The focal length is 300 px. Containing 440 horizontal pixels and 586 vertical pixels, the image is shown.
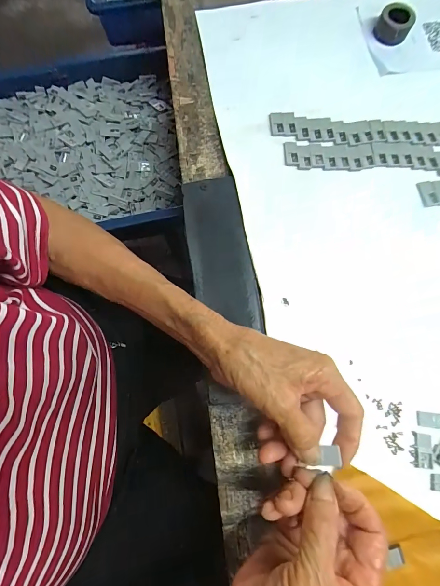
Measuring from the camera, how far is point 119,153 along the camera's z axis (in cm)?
45.2

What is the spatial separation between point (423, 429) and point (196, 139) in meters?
0.358

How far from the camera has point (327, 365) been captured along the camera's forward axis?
0.668 feet

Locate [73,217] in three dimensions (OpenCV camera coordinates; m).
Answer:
(-0.129, -0.066, 0.267)

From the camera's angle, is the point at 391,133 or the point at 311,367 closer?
the point at 311,367

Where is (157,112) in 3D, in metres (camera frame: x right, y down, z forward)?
(-0.100, -0.290, 0.489)

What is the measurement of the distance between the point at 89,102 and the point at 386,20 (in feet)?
1.387

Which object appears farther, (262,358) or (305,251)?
(305,251)

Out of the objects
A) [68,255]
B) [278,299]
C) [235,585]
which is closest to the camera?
[235,585]

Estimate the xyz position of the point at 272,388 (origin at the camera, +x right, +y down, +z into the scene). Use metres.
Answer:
(0.032, 0.059, 0.187)

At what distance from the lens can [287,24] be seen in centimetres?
36.5

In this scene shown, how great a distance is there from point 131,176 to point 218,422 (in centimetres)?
36.1

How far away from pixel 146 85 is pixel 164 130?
108mm

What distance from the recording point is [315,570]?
6.51 inches

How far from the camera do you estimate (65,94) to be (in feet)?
1.639

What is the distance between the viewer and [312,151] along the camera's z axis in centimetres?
32.6

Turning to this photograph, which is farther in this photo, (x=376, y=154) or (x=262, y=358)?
(x=376, y=154)

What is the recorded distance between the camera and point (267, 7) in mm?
373

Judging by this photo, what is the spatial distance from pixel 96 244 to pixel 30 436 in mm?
148

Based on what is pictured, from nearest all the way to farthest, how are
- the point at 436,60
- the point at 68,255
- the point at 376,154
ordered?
the point at 68,255 < the point at 376,154 < the point at 436,60

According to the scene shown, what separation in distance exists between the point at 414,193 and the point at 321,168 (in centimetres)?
10.0

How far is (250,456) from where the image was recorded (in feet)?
0.870

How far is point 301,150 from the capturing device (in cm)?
32.7
